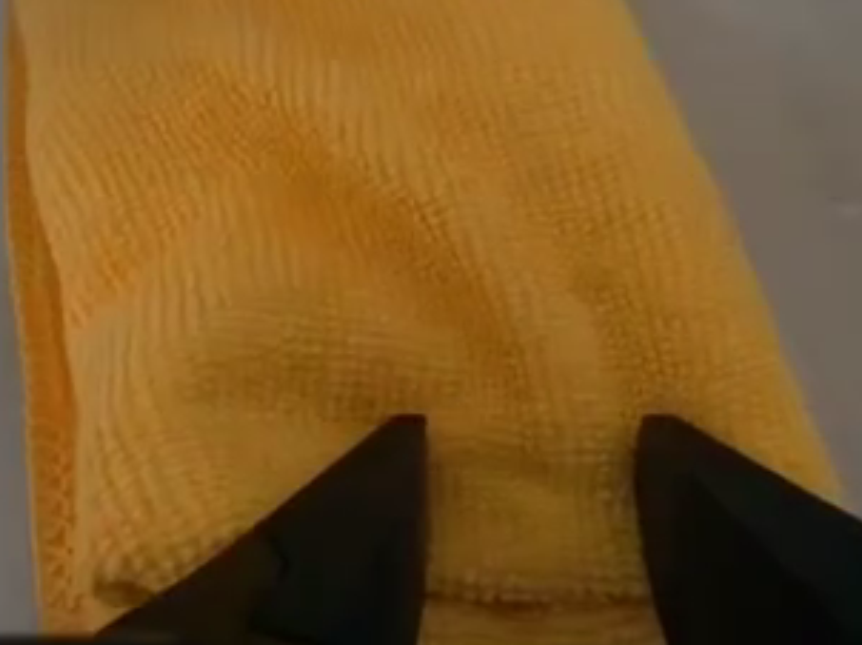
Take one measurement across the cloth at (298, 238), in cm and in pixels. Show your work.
Real span ≈ 10.5 cm
Edge pixels: (12, 238), (737, 238)
Apparent span = 737 − 12 = 725 px
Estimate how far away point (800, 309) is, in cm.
12.1
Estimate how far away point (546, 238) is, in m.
0.119
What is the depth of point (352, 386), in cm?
11.2
